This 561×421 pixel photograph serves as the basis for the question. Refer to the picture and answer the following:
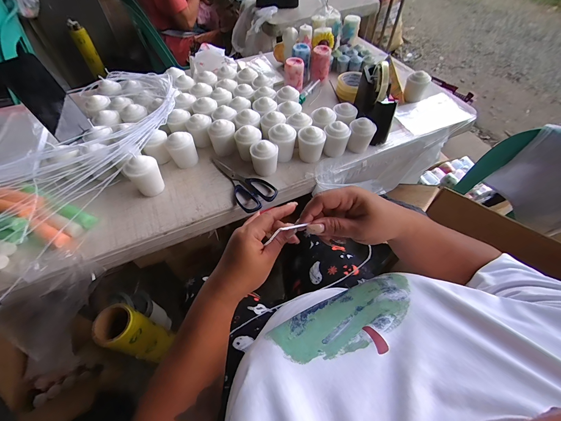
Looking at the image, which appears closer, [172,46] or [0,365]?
[0,365]

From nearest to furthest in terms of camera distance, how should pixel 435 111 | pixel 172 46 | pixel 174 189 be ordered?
pixel 174 189, pixel 435 111, pixel 172 46

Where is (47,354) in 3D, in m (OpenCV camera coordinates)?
(-0.816, 0.504, 0.903)

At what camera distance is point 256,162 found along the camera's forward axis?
1.740 ft

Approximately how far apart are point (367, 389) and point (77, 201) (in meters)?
0.577

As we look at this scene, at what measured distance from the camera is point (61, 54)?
6.016 feet

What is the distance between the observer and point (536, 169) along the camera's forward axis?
2.067 feet

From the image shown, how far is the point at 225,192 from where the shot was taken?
1.730 ft

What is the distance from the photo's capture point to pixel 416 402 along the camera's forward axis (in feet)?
0.589

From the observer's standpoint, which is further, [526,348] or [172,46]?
[172,46]

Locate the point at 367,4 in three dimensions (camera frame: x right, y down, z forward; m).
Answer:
(0.387, -0.922, 1.155)

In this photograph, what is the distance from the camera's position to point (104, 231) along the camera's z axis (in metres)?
0.468

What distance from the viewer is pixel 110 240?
0.461 metres

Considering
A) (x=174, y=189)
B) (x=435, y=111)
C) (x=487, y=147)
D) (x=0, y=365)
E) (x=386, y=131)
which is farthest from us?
(x=487, y=147)

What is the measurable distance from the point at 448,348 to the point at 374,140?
494mm

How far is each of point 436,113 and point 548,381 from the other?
68.3 cm

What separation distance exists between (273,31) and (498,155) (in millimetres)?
992

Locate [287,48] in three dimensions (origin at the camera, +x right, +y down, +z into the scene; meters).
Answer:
(0.021, -0.508, 0.811)

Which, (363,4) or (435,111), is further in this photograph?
(363,4)

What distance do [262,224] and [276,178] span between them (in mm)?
258

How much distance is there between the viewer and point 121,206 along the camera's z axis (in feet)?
1.662

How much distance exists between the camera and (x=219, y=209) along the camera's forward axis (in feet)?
1.650

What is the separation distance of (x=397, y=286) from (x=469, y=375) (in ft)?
0.344
